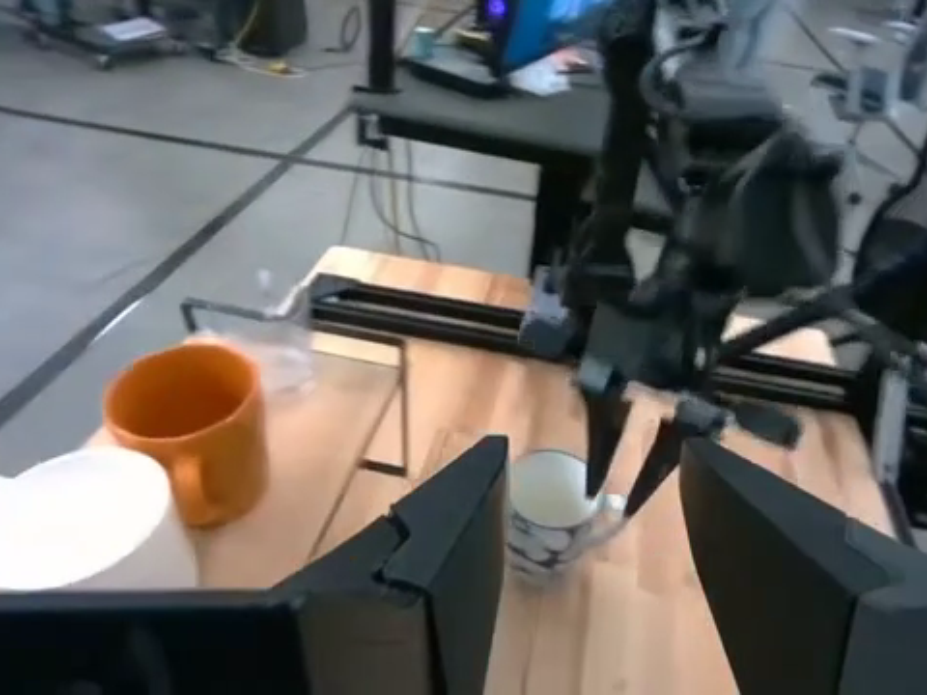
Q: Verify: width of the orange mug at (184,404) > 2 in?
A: Yes.
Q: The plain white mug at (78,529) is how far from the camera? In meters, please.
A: Around 0.305 m.
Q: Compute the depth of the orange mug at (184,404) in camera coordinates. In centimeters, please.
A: Around 42.4 cm.
